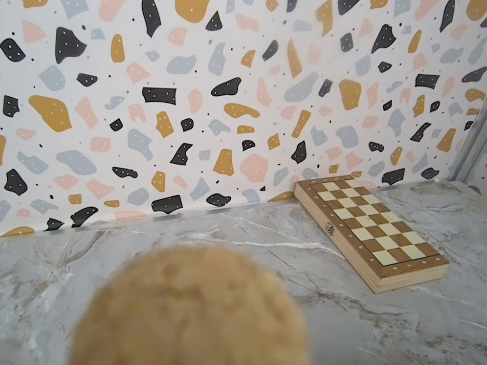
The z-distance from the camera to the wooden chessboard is 498 millimetres.
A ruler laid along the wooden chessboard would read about 242 millimetres.
